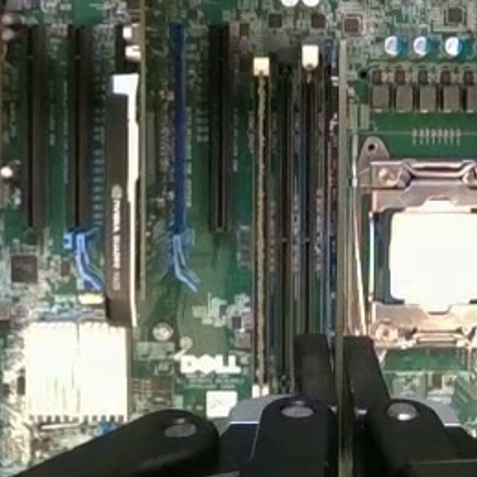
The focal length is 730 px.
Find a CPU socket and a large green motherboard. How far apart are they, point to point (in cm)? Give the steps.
CPU socket: pixel (437, 236), depth: about 31.7 cm
Large green motherboard: pixel (356, 131), depth: about 32.2 cm
Difference in the image plane: about 5.8 cm
Depth difference = 32.2 - 31.7 = 0.5 cm
Straight-line distance = sqrt(difference in the image plane^2 + depth difference^2) = sqrt(5.8^2 + 0.5^2) = 5.8 cm
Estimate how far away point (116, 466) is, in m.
0.090
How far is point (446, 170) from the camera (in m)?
0.320
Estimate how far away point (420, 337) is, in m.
0.321
